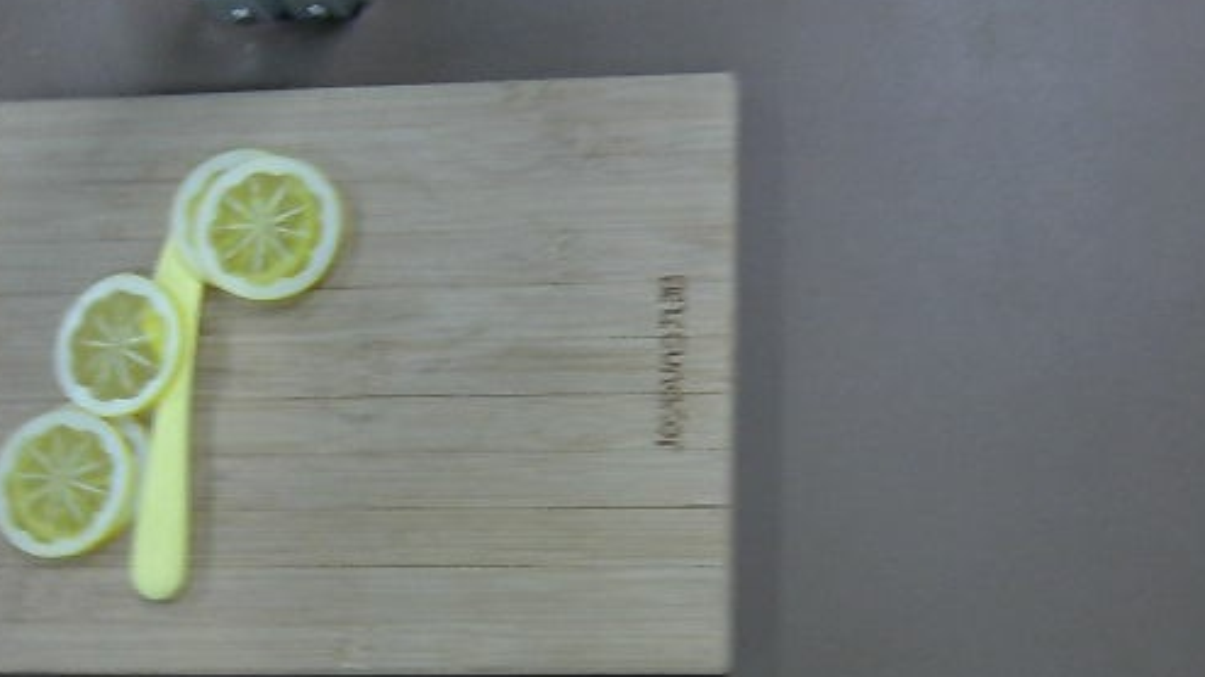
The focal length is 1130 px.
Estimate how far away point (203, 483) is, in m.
0.448
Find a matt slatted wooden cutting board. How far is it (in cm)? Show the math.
Pixel: (466, 449)
Edges: (339, 91), (339, 670)
Apparent size = 670 - 91 = 579 px
Real size ≈ 23.7 cm
Depth = focal length * real size / apparent size = 1130 * 23.7 / 579 = 46.3 cm
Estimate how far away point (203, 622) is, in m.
0.442
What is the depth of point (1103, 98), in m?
0.457
